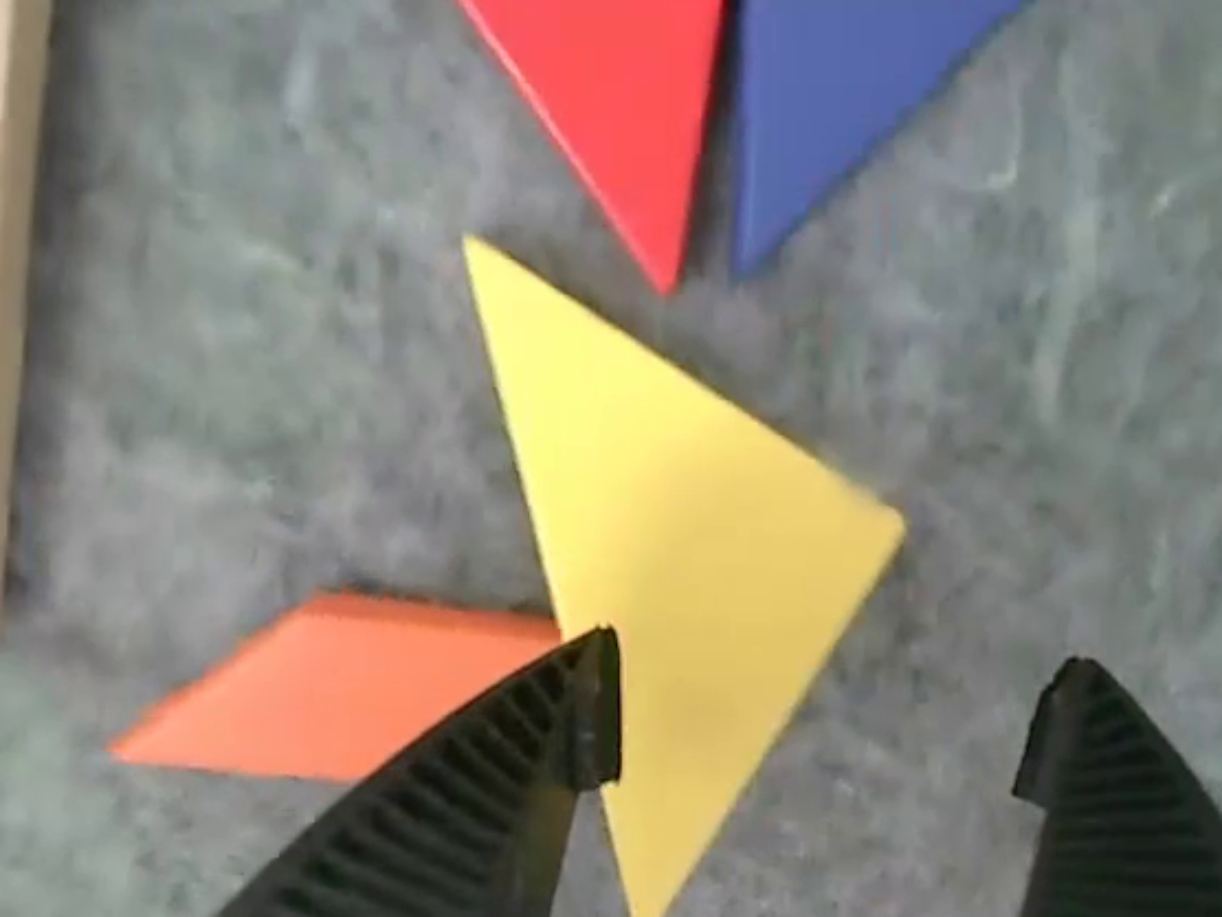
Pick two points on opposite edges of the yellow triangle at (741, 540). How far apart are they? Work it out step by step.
Physical span ≈ 4.7 cm
Endpoints: (550, 589), (883, 505)
Span in pixels = √((883 - 550)² + (589 - 505)²) = 343 px
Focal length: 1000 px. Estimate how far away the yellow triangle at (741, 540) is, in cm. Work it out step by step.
Depth = focal length · physical span / span in pixels = 1000 · 4.7 / 343 = 13.7 cm
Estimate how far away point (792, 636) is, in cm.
13.7
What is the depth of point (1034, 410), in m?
0.146
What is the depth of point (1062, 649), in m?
0.159
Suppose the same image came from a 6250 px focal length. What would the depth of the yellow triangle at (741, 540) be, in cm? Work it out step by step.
Depth = focal length · physical span / span in pixels = 6250 · 4.7 / 343 = 85.6 cm
